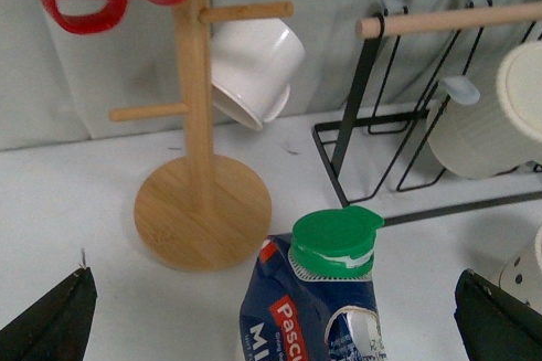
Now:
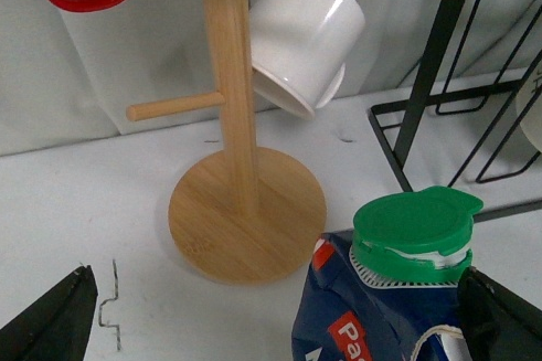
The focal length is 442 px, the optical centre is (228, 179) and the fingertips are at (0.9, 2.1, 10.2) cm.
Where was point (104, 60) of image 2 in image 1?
[84, 71]
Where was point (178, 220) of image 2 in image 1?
[142, 215]
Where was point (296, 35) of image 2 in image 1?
[248, 62]
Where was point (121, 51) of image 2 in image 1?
[101, 64]
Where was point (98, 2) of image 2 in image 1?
[94, 27]
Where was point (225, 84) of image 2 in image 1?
[189, 98]
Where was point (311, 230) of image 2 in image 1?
[259, 226]
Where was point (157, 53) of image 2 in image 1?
[131, 68]
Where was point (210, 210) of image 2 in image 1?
[171, 207]
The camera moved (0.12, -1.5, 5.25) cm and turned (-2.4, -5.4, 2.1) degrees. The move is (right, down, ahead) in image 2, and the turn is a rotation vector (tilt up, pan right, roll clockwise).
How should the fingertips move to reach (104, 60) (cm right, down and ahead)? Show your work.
In image 1: (84, 71)
Lens distortion: small
Corrected for the turn = (84, 71) rotated by (2.4, 5.4, -2.1) degrees = (123, 59)
Shift in x = 123 − 104 = 19 px
Pixels from centre = 123 − 228 = -105 px
Depth = (focal length × move right − pixels from centre × move ahead) ÷ shift = (442 × 0.12 − (-105) × 5.25) ÷ 19 = (53.04 − (-551.25)) ÷ 19 = 604.29 ÷ 19 = 31.8 cm
Right of the camera ≈ -9.0 cm
Down from the camera ≈ -8.7 cm
Offset = (right, down, depth) − fingertips = (-9.0, -8.7, 31.8) − (0.9, 2.1, 10.2) = (-9.9, -10.8, 21.6) cm
Between the fingers? no
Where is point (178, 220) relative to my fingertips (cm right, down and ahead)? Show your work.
In image 1: (142, 215)
Lens distortion: small
Corrected for the turn = (142, 215) rotated by (2.4, 5.4, -2.1) degrees = (186, 198)
Shift in y = 198 − 220 = -22 px
Pixels from centre = 198 − 179 = 19 px
Depth = (focal length × move down − pixels from centre × move ahead) ÷ shift = (442 × (-1.5) − 19 × 5.25) ÷ (-22) = (-663 − 99.75) ÷ (-22) = -762.75 ÷ (-22) = 34.7 cm
Right of the camera = (x − centre x) × depth ÷ focal length = (178 − 228) × 34.7 ÷ 442 = -3.9 cm
Down from the camera = (y − centre y) × depth ÷ focal length = (220 − 179) × 34.7 ÷ 442 = 3.2 cm
Offset = (right, down, depth) − fingertips = (-3.9, 3.2, 34.7) − (0.9, 2.1, 10.2) = (-4.8, 1.1, 24.5) cm
Between the fingers? no
